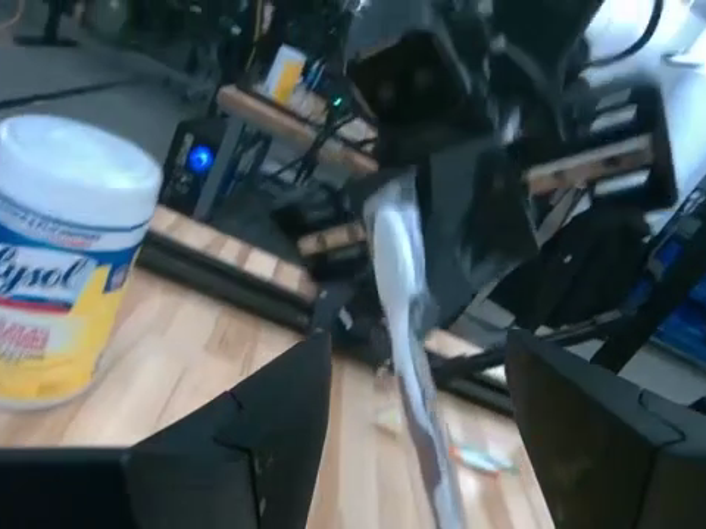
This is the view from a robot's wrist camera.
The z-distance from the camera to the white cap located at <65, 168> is 0.307 m.
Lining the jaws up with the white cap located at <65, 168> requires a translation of 0.216 m to the left and 0.012 m up.
